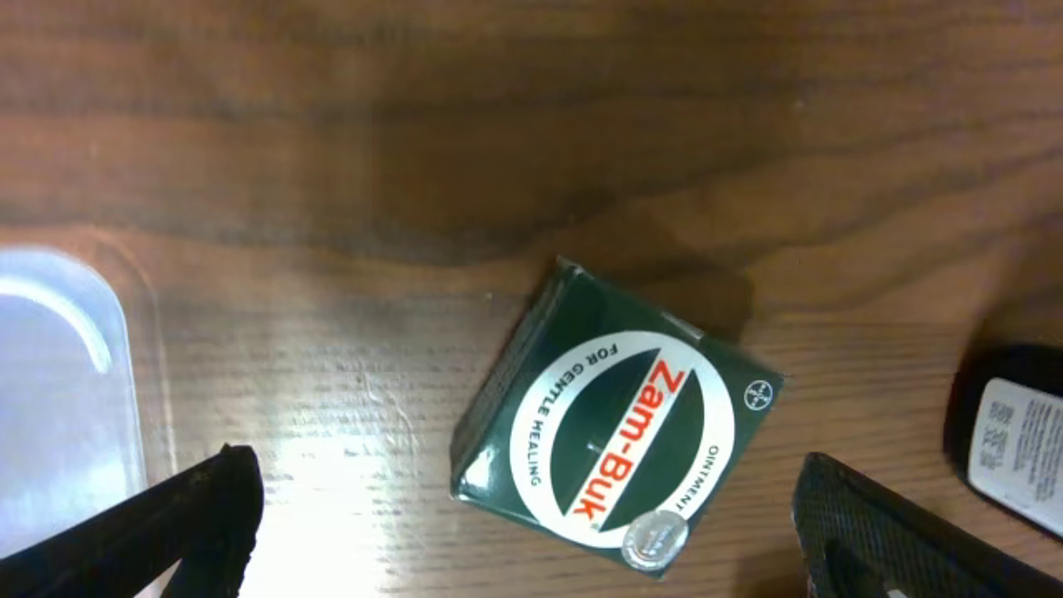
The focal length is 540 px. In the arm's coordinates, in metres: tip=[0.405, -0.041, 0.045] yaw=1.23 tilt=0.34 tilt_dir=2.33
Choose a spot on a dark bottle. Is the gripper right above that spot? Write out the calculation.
Dark bottle: at (1009, 436)
Going straight down, the gripper lands at: (506, 431)
Gap right in the image ~ 0.146 m
Gap up in the image ~ -0.011 m
Image right, in the arm's axes = (cos(yaw), sin(yaw)) = (cos(1.23), sin(1.23)) = (0.334, 0.942)
Image up, in the arm's axes = (-sin(yaw), cos(yaw)) = (-0.942, 0.334)
Move = gap right * image right + gap up * image up = 0.146 * (0.334, 0.942) + (-0.011) * (-0.942, 0.334) = (0.059, 0.134) m
Goal = tip + move = (0.405, -0.041) + (0.059, 0.134) = (0.464, 0.093) m
Distance to move = sqrt(0.059**2 + 0.134**2) = 0.146 m
Lined up (within 0.02 m)? 0.146 >= 0.02, so no
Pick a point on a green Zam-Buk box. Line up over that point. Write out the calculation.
Green Zam-Buk box: at (615, 407)
Going straight down, the gripper lands at: (506, 431)
Gap right in the image ~ 0.026 m
Gap up in the image ~ 0.005 m
Image right, in the arm's axes = (cos(yaw), sin(yaw)) = (cos(1.23), sin(1.23)) = (0.334, 0.942)
Image up, in the arm's axes = (-sin(yaw), cos(yaw)) = (-0.942, 0.334)
Move = gap right * image right + gap up * image up = 0.026 * (0.334, 0.942) + 0.005 * (-0.942, 0.334) = (0.004, 0.026) m
Goal = tip + move = (0.405, -0.041) + (0.004, 0.026) = (0.409, -0.015) m
Distance to move = sqrt(0.004**2 + 0.026**2) = 0.026 m
Lined up to begin with (within 0.02 m)? 0.026 >= 0.02, so no
